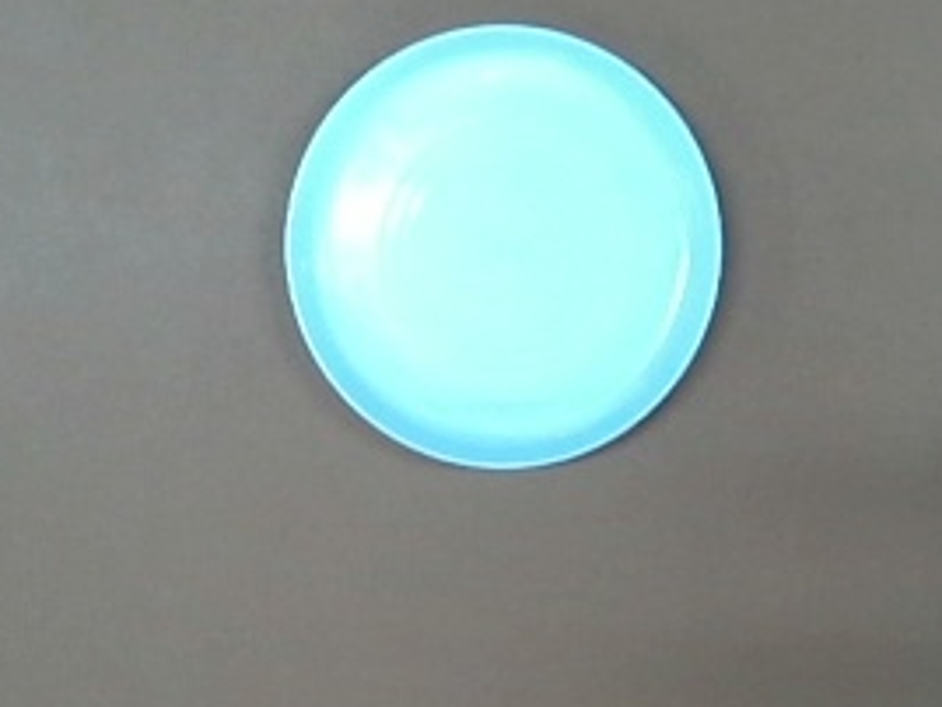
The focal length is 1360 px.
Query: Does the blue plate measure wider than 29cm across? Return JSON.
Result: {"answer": false}
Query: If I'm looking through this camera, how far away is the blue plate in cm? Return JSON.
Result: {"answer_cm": 58.4}
